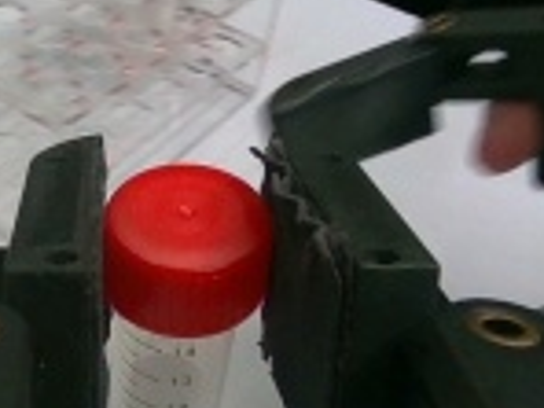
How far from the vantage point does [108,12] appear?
1.020 ft

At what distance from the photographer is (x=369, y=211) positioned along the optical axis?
0.257ft

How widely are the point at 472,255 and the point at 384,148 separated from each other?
0.164 meters

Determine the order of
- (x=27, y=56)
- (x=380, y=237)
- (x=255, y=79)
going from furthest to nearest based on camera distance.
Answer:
(x=255, y=79)
(x=27, y=56)
(x=380, y=237)

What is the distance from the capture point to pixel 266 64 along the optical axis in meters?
0.426

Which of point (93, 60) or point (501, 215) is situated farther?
point (501, 215)

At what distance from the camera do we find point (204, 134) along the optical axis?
37.6cm

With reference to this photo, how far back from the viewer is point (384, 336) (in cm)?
7.2

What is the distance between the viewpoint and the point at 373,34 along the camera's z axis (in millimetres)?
469

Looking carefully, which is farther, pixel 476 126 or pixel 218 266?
pixel 476 126

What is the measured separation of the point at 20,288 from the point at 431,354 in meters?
0.035

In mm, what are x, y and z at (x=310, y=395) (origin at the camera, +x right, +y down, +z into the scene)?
(3, 18, 79)

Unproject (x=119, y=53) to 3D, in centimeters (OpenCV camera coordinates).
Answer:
(-5.7, -5.6, 29.2)

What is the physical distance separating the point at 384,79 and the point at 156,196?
0.365 feet

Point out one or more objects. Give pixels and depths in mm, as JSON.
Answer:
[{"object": "red-capped test tube", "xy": [174, 380], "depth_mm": 99}]

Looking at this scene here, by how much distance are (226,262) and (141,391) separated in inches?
1.04

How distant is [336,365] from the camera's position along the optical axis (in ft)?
0.243

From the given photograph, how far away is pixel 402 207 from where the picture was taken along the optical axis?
1.197ft
